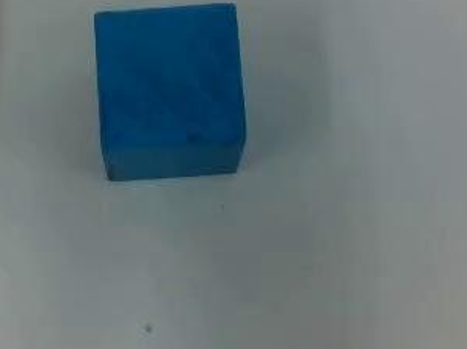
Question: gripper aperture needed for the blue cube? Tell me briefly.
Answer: About 4.8 centimetres across.

